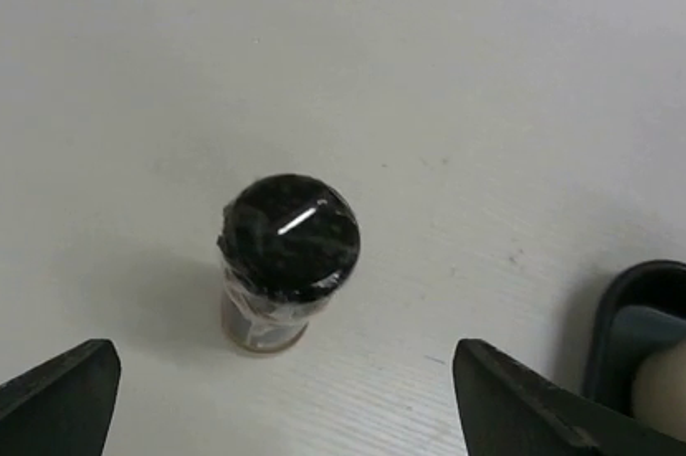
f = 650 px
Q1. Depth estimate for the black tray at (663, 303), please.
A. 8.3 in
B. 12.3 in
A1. B.

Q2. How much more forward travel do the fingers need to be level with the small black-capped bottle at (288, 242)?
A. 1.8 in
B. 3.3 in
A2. A.

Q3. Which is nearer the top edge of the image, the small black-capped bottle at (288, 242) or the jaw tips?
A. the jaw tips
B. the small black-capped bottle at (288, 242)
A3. B.

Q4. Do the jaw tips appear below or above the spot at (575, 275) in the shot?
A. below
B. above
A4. A.

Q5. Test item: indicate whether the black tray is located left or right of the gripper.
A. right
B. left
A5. A.

